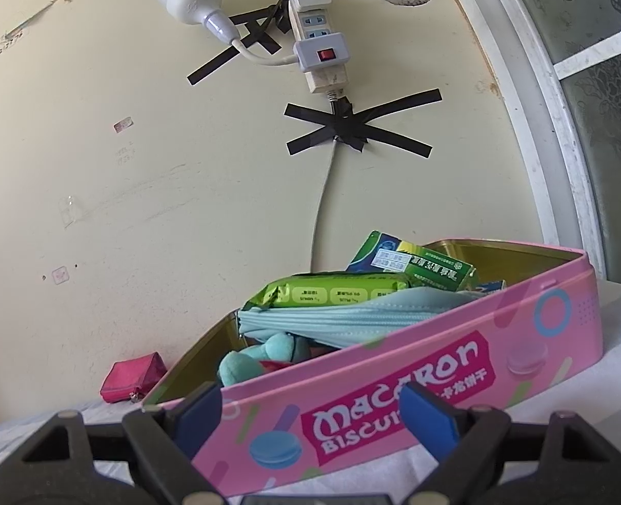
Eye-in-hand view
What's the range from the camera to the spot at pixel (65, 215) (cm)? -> 53.1
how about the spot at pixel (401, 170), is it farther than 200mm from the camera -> Yes
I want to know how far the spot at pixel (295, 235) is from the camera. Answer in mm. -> 534
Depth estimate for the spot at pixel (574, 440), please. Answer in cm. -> 6.6
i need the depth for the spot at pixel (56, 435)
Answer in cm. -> 6.9
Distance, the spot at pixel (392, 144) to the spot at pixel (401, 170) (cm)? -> 4.0
